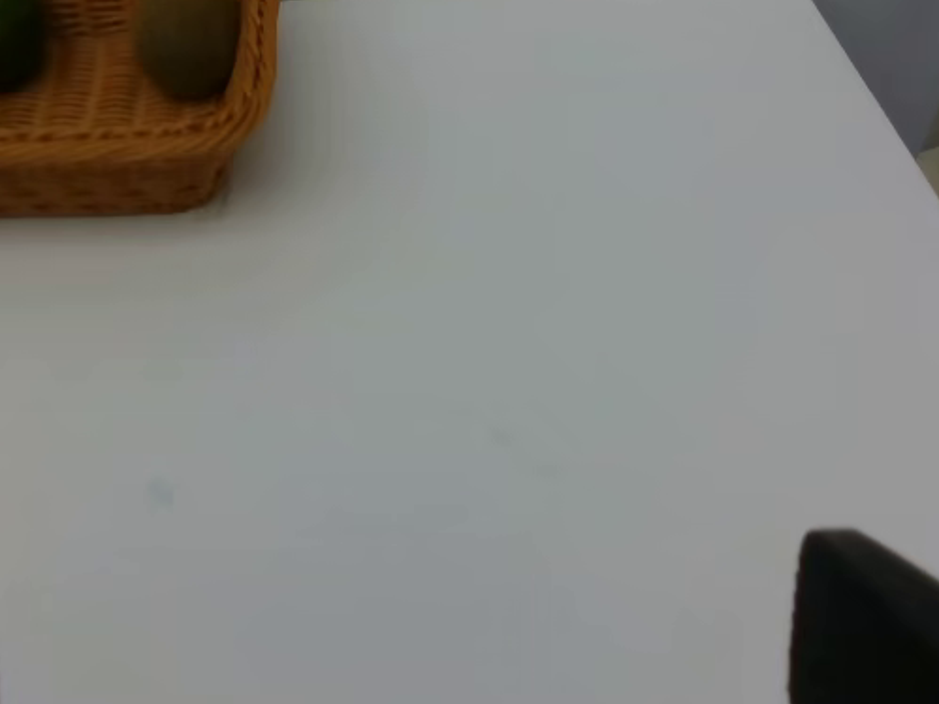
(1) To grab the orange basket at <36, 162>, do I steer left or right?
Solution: left
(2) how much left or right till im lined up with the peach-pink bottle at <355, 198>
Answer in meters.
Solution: not in frame
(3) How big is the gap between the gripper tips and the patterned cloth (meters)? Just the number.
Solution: no patterned cloth in view
